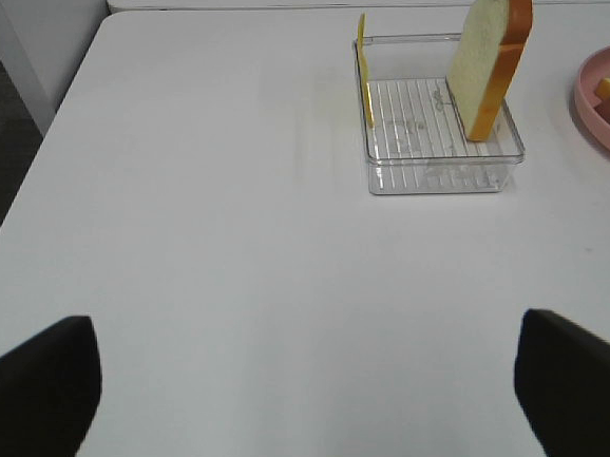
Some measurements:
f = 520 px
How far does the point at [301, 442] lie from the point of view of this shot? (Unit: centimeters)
Around 34.2 centimeters.

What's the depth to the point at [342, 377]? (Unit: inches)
Depth: 14.5 inches.

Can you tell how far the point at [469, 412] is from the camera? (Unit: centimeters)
Roughly 35.3 centimeters from the viewpoint.

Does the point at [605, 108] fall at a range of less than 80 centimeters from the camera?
yes

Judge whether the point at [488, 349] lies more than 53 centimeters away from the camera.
no

